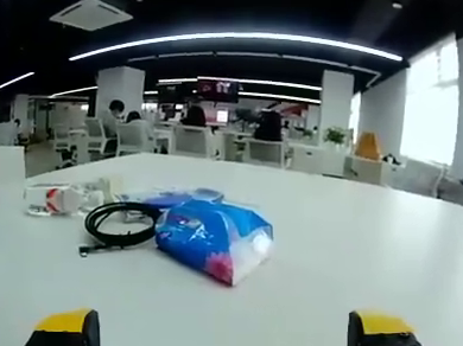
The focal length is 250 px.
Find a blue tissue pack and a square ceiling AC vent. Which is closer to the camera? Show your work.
Blue tissue pack: pixel (221, 239), depth ≈ 29.8 cm
Square ceiling AC vent: pixel (92, 14), depth ≈ 287.4 cm
Compare the depths: 29.8 < 287.4
Closer: blue tissue pack
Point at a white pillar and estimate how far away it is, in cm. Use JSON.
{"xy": [120, 83], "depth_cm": 498.6}
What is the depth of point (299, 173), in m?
1.05
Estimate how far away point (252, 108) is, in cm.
523.3
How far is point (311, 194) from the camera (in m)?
0.72
